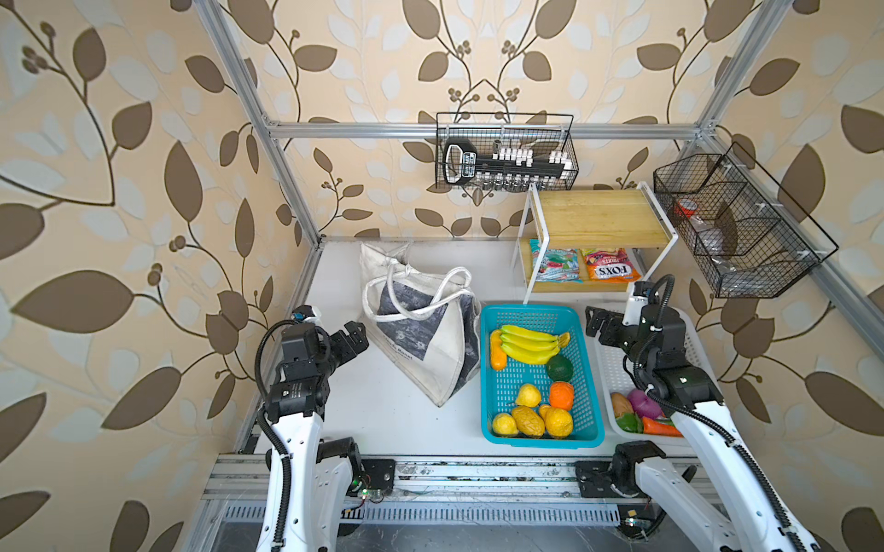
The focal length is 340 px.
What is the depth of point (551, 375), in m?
0.881
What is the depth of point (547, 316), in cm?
94.2
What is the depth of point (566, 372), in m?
0.855
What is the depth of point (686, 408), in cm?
49.7
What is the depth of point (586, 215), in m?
0.824
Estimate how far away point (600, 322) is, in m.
0.696
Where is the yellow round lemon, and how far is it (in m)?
(559, 421), 0.775 m
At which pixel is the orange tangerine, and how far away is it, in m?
(561, 394), 0.818 m
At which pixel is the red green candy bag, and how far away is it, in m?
(559, 265), 0.905 m
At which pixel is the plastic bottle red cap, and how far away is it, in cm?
(708, 238), 72.6 cm
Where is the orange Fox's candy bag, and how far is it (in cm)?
(605, 266), 91.1 cm
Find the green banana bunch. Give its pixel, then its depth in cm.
(522, 344), 91.6 cm
